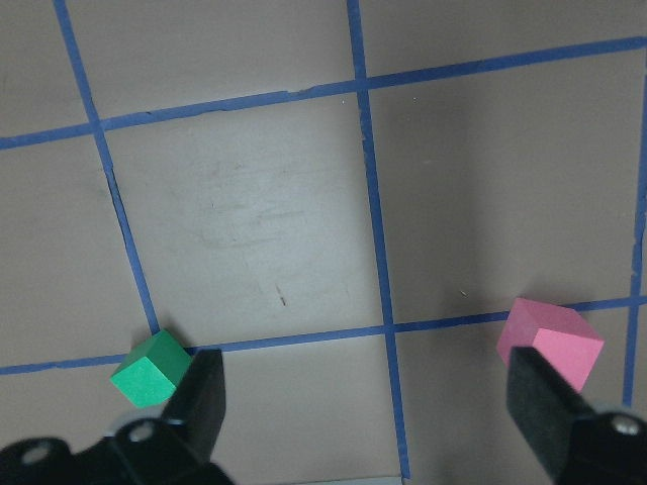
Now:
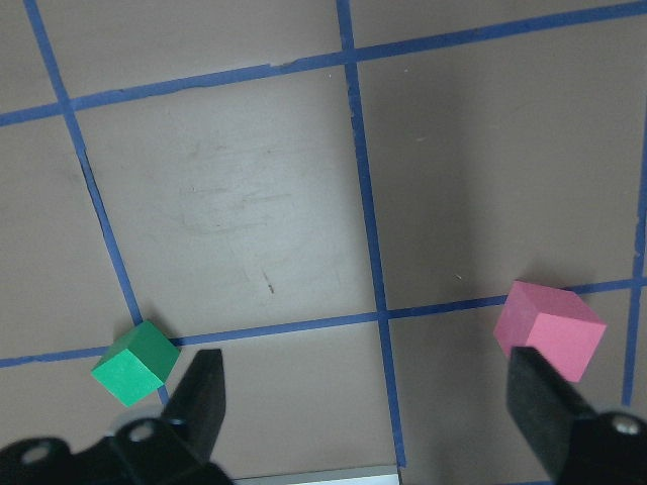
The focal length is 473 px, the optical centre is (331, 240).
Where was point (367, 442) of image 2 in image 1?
[372, 453]
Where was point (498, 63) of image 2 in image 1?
[502, 92]
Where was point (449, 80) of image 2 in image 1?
[455, 107]
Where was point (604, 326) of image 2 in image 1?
[602, 342]
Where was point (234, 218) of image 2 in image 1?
[249, 233]
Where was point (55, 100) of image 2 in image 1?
[86, 120]
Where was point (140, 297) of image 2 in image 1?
[158, 307]
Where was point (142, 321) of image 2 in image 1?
[158, 331]
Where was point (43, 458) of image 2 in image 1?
on the gripper
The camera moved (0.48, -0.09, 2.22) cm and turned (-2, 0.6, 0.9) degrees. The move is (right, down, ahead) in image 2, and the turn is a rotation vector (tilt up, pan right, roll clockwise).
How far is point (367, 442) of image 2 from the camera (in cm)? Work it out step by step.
Match in image 1: (372, 453)
Lens distortion: small
Without the rotation = (372, 453) rotated by (2, -0.6, -0.9) degrees = (370, 433)
Shift in y = 433 - 442 = -9 px, too small to triangulate
Depth ≈ 51.3 cm
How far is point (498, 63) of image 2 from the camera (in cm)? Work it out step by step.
Match in image 1: (502, 92)
Lens distortion: small
Without the rotation = (502, 92) rotated by (2, -0.6, -0.9) degrees = (496, 72)
Shift in y = 72 - 63 = 9 px, too small to triangulate
Depth ≈ 37.3 cm
